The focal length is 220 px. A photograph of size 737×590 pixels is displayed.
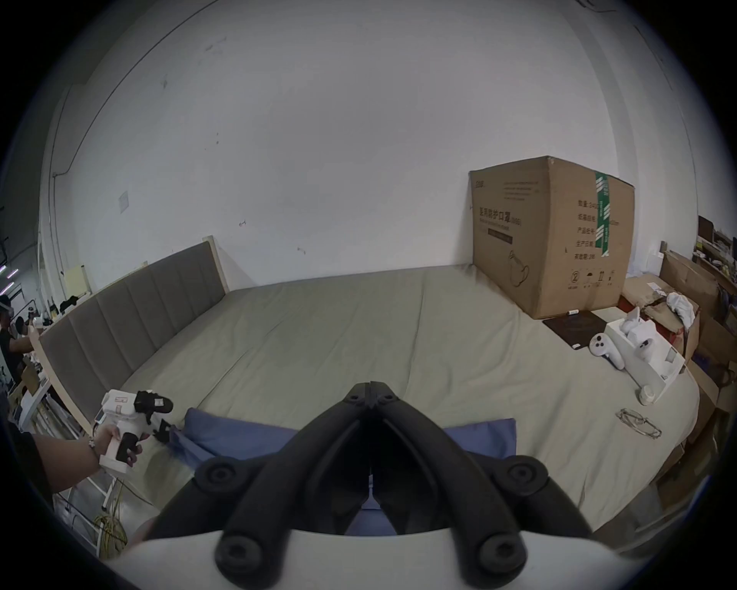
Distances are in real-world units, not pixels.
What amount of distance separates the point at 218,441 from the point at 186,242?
1.414 metres

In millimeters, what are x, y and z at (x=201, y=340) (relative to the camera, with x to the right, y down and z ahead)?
(-662, 179, 690)

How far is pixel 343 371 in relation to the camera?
1.621ft

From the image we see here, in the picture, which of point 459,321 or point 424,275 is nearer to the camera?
point 459,321

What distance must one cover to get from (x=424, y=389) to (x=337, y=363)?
0.221 meters

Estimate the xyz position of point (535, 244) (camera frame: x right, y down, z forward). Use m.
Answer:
(0.511, -0.157, 0.528)

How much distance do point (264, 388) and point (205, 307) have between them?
34.43 inches

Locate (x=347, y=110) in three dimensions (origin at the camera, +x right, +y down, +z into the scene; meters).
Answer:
(-0.104, -0.904, 0.812)

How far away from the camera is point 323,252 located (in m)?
1.134

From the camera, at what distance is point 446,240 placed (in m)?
1.074

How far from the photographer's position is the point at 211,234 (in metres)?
1.103

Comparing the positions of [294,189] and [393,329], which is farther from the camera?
[294,189]

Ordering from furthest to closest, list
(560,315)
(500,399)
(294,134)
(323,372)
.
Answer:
(294,134)
(560,315)
(323,372)
(500,399)

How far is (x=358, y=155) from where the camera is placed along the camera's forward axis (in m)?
0.916

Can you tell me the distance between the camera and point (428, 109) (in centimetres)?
78.7

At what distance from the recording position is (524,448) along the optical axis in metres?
0.242

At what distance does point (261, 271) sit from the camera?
1194 millimetres

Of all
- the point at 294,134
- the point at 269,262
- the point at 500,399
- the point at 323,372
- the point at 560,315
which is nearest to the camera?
the point at 500,399

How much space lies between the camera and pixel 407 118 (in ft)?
2.685

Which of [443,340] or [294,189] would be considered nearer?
[443,340]

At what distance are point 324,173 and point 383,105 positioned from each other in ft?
1.512

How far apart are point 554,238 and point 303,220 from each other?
108.4 cm

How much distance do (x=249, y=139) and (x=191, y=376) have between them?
3.815 ft
